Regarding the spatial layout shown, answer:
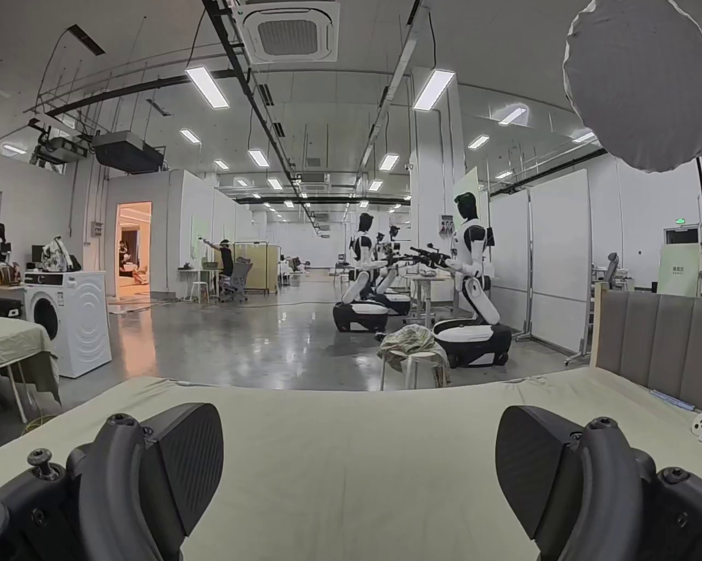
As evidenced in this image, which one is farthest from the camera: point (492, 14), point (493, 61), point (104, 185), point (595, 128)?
point (104, 185)

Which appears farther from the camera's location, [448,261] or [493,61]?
[493,61]

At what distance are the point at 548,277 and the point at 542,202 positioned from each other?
2.759 ft

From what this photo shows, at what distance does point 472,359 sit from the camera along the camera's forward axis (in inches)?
98.10

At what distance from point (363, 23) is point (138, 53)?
441.3cm

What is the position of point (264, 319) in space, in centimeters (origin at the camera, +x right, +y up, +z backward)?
(-146.7, -67.5, -513.7)

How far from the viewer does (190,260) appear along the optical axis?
22.955ft

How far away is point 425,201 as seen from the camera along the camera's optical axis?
20.167ft

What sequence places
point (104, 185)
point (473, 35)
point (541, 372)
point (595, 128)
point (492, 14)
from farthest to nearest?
point (104, 185), point (473, 35), point (492, 14), point (541, 372), point (595, 128)

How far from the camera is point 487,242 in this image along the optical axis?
8.375 ft

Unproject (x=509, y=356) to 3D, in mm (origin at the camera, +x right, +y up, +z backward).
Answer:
(1564, -771, -2760)

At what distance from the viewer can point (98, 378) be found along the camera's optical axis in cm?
189.5

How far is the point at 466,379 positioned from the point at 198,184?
25.114ft

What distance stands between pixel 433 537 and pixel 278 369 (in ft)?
8.106

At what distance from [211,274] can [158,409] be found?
704.8 centimetres

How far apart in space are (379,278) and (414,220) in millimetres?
1689

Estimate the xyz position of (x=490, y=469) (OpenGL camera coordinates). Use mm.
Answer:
(307, -427, -565)

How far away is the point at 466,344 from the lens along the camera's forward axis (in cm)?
247.5

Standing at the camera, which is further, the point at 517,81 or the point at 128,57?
the point at 517,81

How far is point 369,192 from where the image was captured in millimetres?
8832

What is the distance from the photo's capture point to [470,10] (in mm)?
3530

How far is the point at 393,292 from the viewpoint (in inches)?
222.65

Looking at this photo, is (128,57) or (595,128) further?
(128,57)
